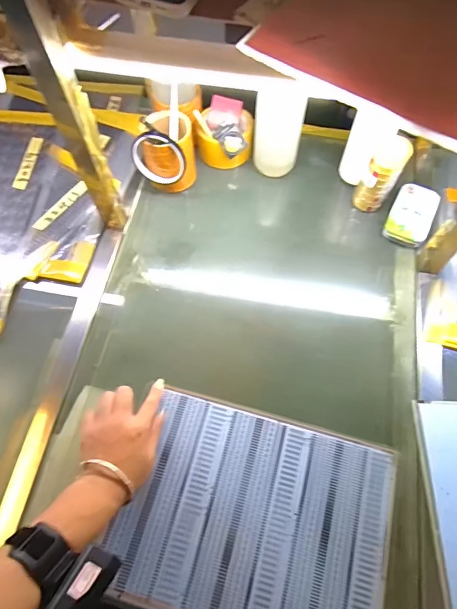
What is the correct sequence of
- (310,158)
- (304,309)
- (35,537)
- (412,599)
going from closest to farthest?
(35,537) → (412,599) → (304,309) → (310,158)

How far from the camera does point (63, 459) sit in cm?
50.5

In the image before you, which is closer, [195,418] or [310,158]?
[195,418]

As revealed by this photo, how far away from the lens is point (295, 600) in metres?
0.440

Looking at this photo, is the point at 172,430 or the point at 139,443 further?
the point at 172,430

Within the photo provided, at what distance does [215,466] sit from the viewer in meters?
0.494

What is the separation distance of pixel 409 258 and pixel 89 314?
19.44 inches

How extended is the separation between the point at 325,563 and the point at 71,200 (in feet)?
2.078

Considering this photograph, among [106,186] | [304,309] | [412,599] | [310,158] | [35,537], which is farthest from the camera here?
[310,158]

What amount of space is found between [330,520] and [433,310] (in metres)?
0.328

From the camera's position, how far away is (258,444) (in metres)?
0.506

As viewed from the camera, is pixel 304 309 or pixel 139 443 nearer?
pixel 139 443

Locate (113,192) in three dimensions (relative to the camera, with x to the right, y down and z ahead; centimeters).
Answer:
(-16.9, -16.5, 57.9)

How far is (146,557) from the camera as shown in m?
0.444

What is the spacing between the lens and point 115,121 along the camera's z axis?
2.454ft

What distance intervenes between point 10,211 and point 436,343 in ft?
2.243

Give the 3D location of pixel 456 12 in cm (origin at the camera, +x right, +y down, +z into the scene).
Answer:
(25.8, -33.1, 44.9)

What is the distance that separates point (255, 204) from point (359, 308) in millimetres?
285

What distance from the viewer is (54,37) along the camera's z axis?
389mm

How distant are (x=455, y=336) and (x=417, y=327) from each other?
0.050 meters

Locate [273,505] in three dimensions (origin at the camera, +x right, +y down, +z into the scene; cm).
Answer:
(5.4, 24.2, 47.6)

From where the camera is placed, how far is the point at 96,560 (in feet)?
1.129

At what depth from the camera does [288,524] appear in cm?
47.0
